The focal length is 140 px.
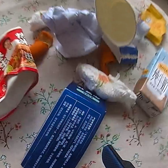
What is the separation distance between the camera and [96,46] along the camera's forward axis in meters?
0.214

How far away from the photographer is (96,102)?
0.530ft

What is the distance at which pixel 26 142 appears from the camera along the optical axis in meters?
0.165

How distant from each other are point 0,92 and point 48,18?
0.398ft

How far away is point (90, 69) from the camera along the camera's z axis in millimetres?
191

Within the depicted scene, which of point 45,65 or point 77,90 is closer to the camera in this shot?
point 77,90

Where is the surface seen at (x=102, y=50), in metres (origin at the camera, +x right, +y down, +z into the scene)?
(0.032, -0.055, 0.220)

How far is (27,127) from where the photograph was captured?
173 mm

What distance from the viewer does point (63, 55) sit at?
22.2 centimetres

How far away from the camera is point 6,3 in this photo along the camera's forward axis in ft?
0.883

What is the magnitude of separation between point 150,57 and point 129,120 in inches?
5.34

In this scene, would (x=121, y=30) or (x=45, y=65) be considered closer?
(x=121, y=30)

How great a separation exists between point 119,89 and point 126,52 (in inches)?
2.84

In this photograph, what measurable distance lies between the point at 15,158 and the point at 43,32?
0.214m

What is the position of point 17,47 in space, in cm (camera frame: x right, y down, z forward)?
(-7.8, -4.8, 15.1)

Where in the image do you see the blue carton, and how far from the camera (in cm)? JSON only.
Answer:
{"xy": [63, 138], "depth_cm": 13.8}

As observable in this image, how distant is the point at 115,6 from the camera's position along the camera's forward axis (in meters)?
0.164

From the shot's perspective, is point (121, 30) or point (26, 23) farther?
point (26, 23)
